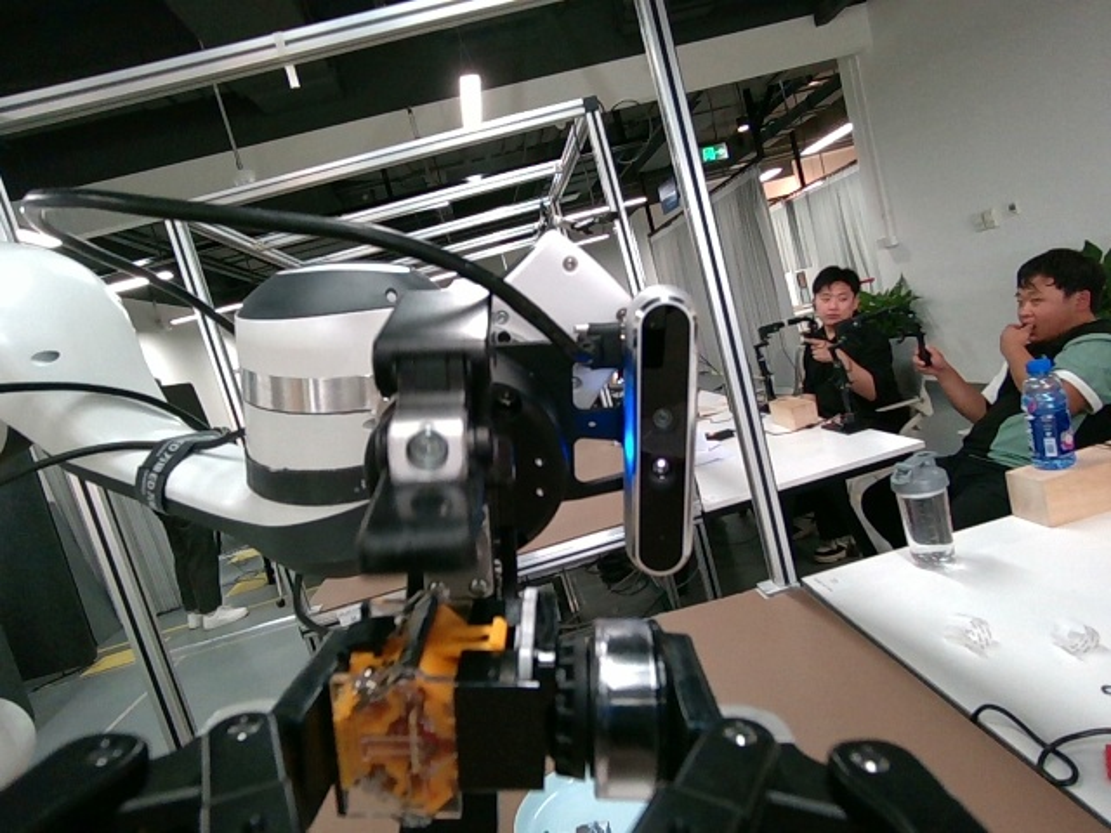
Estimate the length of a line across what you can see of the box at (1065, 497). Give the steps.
Physical size ≈ 9.9 cm
Edge pixels: (1058, 470), (1072, 520)
Size in the image = sqrt((1072 - 1058)^2 + (520 - 470)^2) = 52 px
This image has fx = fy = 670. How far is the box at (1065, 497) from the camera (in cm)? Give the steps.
Depth = focal length * physical size / size in the image = 670 * 9.9 / 52 = 127.6 cm
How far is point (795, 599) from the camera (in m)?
1.236
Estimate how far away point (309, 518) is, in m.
0.278
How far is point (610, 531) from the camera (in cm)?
195.2
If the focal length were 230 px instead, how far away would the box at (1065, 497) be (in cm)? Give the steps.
Depth = focal length * physical size / size in the image = 230 * 9.9 / 52 = 43.8 cm
